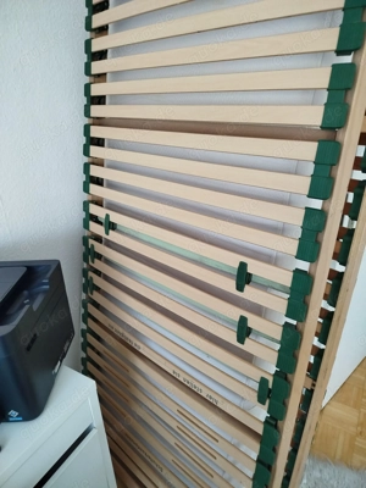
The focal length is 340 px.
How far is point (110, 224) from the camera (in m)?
1.21
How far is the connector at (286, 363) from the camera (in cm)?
81.9
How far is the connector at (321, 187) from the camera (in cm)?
70.4
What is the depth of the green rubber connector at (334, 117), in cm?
66.4
